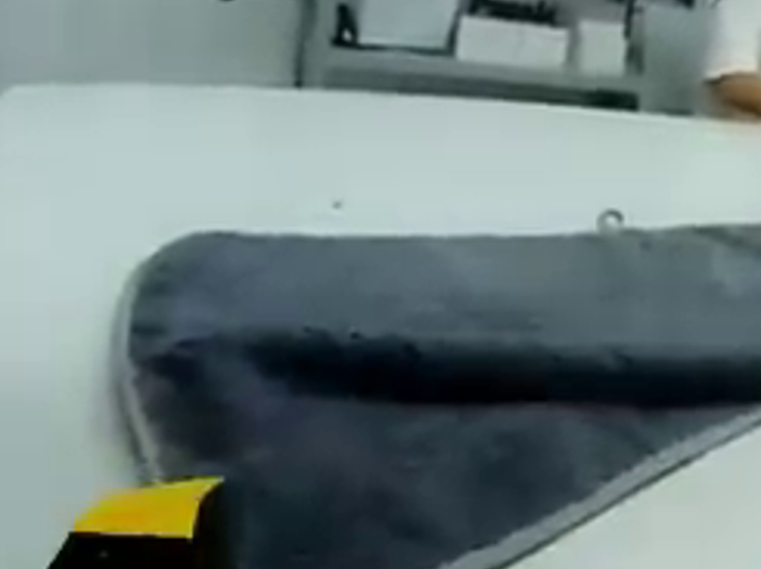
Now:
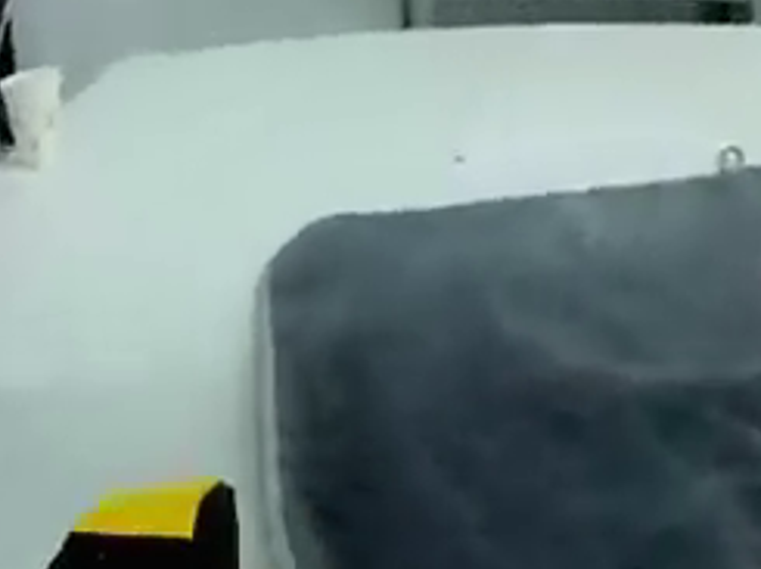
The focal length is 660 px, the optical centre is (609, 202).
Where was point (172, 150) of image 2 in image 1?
[63, 166]
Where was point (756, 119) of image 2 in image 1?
[637, 191]
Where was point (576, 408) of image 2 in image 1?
[443, 418]
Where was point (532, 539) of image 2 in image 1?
[394, 532]
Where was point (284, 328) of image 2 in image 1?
[157, 323]
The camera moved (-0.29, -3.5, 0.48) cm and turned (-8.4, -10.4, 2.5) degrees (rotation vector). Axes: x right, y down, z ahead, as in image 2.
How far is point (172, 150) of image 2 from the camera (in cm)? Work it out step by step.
Same point in image 1: (63, 166)
Lens distortion: too large to triangulate
Depth ≈ 51.2 cm
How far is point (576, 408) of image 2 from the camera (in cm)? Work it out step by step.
Same point in image 1: (443, 418)
Lens distortion: too large to triangulate
Depth ≈ 26.5 cm
